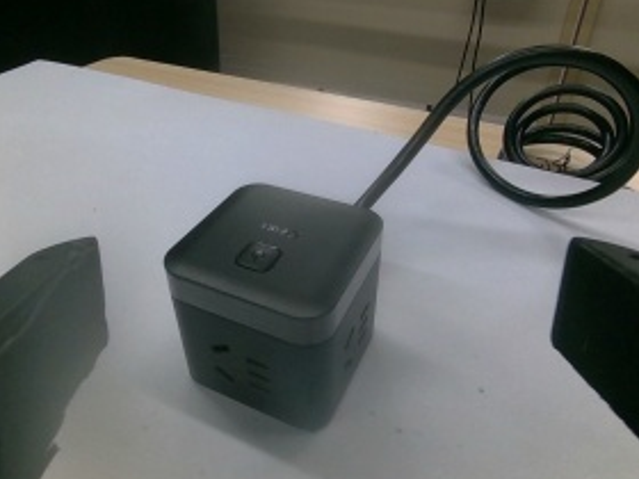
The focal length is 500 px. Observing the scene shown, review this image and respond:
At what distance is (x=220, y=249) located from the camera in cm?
15.9

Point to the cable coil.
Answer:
(562,124)

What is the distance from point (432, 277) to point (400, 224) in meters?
0.042

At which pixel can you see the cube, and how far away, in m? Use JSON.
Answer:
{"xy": [274, 295], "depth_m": 0.144}

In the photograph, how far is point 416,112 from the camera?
435mm

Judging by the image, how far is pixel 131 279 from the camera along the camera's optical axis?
232 mm

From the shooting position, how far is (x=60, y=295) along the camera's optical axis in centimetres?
7.2

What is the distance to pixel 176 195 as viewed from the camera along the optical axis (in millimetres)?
291

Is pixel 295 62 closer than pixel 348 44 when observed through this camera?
No

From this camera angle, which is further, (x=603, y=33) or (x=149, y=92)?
(x=603, y=33)

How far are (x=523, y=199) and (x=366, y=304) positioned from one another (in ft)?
0.475

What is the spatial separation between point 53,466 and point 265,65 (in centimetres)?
158.7

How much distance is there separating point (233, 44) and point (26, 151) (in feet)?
4.604

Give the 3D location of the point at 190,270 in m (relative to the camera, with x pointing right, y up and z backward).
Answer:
(-0.040, -0.010, -0.153)

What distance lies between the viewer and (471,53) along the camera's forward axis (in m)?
1.339

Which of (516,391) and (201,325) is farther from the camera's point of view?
(516,391)

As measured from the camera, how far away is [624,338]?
0.267ft

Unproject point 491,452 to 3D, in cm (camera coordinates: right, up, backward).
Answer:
(5.5, -6.9, -16.7)

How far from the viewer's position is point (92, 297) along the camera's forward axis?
83mm
